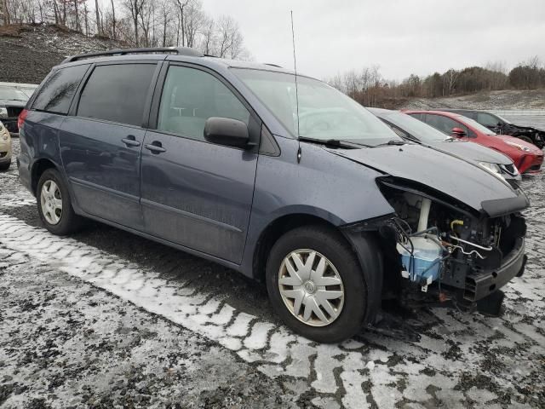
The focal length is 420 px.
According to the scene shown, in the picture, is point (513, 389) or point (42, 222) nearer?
point (513, 389)

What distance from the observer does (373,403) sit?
2064mm

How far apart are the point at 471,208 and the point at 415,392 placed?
1.03m

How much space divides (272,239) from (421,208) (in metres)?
0.97

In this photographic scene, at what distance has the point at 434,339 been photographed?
2.69 metres

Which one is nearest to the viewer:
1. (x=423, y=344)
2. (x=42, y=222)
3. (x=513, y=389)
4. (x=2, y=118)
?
(x=513, y=389)

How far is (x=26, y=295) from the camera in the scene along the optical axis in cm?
301

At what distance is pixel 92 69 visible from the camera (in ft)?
13.2

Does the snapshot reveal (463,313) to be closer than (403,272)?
No

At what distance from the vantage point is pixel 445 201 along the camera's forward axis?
2385mm

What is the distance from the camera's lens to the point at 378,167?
2.46 metres

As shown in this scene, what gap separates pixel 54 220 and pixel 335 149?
3.21m

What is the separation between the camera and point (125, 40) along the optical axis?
5038 centimetres

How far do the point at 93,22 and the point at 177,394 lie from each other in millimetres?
61641

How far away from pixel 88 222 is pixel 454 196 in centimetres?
359

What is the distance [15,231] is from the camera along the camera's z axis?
14.6 feet

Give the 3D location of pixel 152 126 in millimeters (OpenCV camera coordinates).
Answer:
(-959, -620, 3316)

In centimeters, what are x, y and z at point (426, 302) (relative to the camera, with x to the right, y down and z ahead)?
(92, 59, 248)

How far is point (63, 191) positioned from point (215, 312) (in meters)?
2.26

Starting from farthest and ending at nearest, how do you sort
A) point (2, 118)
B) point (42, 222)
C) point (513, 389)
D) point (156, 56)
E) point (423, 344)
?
point (2, 118), point (42, 222), point (156, 56), point (423, 344), point (513, 389)

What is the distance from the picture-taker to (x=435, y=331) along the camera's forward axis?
279 cm

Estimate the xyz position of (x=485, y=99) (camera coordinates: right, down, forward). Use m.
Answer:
(25.10, -12.37, 49.03)

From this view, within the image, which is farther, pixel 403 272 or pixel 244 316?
pixel 244 316
